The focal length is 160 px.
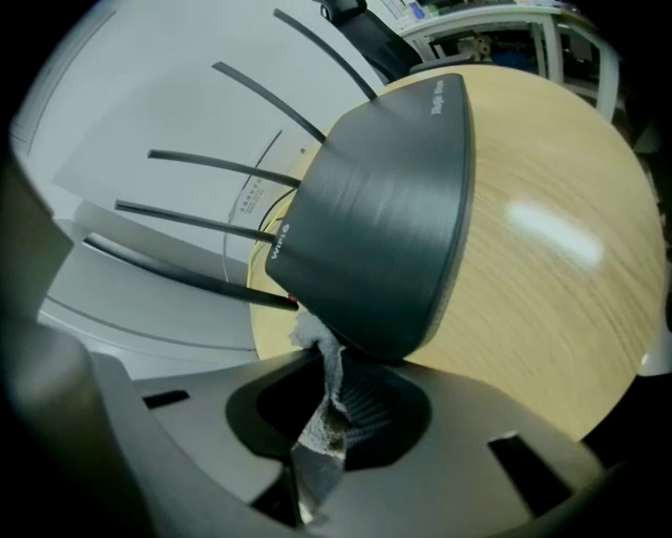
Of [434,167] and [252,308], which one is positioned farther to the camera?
[252,308]

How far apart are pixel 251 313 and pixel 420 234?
307 millimetres

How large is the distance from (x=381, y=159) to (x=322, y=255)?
0.083 m

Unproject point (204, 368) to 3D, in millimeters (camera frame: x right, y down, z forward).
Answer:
(-210, 161, 185)

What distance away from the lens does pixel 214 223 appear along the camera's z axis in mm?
146

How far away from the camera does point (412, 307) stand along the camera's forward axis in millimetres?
64

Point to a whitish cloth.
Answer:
(317,421)

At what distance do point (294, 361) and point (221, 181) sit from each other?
476mm

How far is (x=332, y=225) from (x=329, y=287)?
0.151 ft

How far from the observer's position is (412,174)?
0.080m

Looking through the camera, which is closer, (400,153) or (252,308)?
(400,153)

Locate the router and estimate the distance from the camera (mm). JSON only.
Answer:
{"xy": [378, 232], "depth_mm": 85}

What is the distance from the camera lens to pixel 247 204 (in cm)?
40.1

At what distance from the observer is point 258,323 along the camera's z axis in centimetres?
24.7

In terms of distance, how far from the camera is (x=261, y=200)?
0.414 metres

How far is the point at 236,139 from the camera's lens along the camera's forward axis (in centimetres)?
30.9

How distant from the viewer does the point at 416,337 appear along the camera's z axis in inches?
2.38

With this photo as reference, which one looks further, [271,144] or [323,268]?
[271,144]

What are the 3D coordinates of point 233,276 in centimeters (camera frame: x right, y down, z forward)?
(-33.5, 3.0, 47.1)
